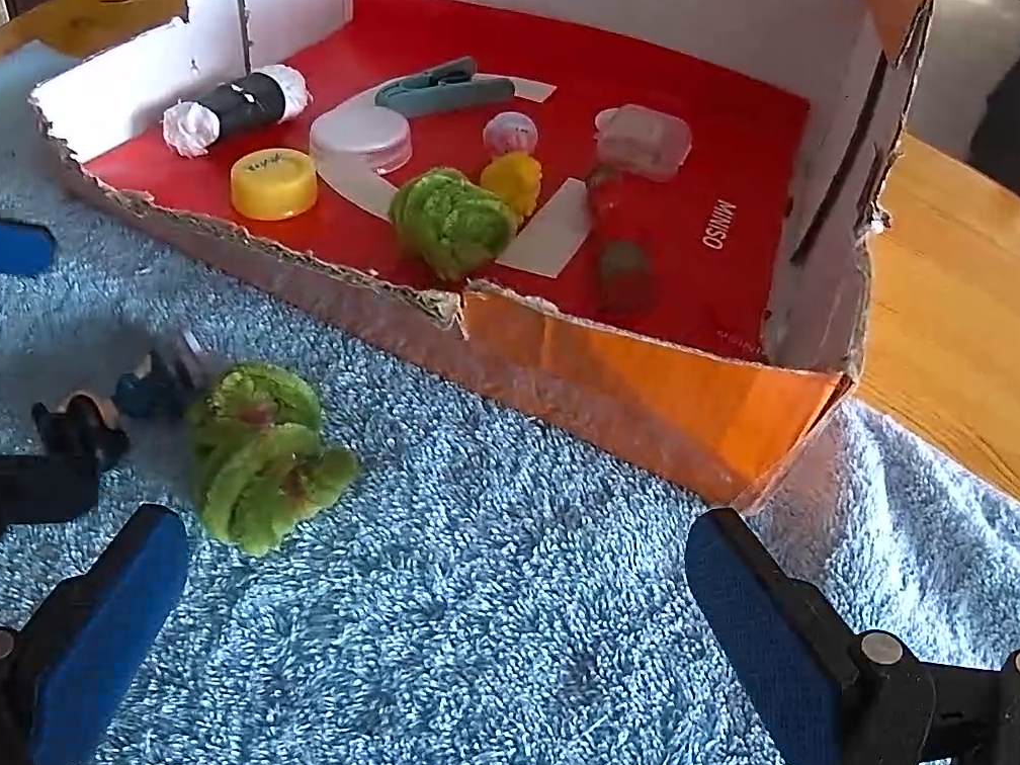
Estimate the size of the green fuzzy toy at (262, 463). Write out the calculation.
True size ≈ 3.4 cm
Opposite edges: (209, 393), (306, 519)
Size in the image = √((306 − 209)² + (519 − 393)²) = 159 px
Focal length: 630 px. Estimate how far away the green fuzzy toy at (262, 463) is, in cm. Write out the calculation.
Distance from the camera = focal length × true size ÷ size in the image = 630 × 3.4 ÷ 159 = 13.5 cm
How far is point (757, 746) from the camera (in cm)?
9.9
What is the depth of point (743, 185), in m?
0.232
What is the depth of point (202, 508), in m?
0.120
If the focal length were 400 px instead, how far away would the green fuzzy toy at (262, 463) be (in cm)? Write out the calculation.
Distance from the camera = focal length × true size ÷ size in the image = 400 × 3.4 ÷ 159 = 8.6 cm
